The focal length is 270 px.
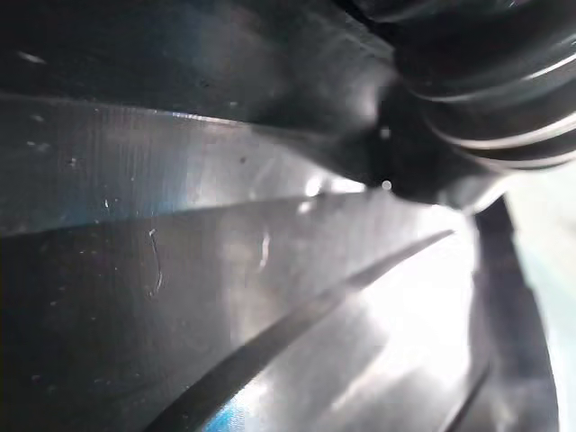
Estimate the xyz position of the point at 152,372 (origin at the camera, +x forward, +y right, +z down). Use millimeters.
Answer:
(67, -36, 37)

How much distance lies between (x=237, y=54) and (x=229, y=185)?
0.035 m

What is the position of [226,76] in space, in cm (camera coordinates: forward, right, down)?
(7.2, -1.9, -3.9)

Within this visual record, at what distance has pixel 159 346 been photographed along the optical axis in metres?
0.069

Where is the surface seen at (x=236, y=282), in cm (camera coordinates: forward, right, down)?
(8.7, -1.9, 1.9)

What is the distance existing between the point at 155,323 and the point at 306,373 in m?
0.057

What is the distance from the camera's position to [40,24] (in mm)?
49

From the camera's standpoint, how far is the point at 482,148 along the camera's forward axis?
0.075 metres

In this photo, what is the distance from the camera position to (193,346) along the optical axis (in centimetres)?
7.5

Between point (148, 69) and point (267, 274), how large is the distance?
0.220 feet

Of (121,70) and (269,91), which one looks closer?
(121,70)

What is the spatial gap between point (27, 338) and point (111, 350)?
0.015 meters

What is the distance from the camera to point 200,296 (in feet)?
0.255

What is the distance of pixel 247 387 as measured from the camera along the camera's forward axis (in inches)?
3.30

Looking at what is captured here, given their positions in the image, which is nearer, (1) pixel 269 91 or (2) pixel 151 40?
(2) pixel 151 40

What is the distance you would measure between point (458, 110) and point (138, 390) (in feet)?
0.352

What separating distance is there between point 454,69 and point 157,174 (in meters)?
0.075

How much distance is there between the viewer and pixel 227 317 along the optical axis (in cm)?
8.3

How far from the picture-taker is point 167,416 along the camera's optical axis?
0.069m

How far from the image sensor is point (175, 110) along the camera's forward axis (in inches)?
2.77

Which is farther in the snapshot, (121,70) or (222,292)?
(222,292)
